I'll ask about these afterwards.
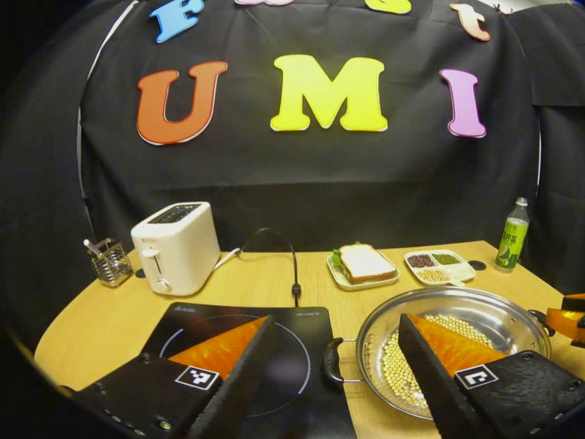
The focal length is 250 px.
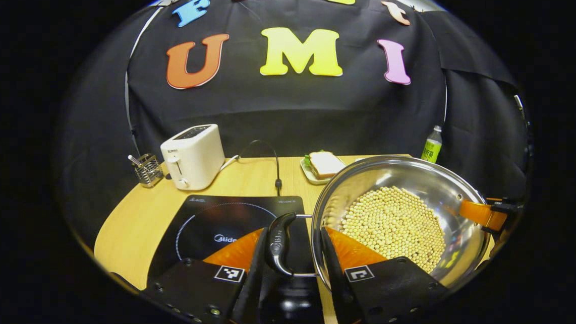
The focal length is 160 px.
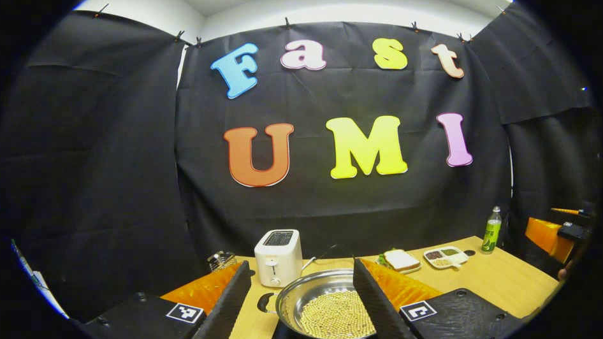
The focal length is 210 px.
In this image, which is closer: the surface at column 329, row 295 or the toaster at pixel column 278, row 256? I'd say the surface at column 329, row 295.
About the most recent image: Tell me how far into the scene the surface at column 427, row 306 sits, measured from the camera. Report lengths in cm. I'd say 5.8 cm.
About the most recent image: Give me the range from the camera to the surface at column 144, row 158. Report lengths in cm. I'd estimate 65.2 cm.
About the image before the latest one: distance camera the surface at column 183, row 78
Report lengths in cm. Around 47.8 cm.
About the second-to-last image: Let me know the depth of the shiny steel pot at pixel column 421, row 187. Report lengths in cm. Maybe 20.4 cm.
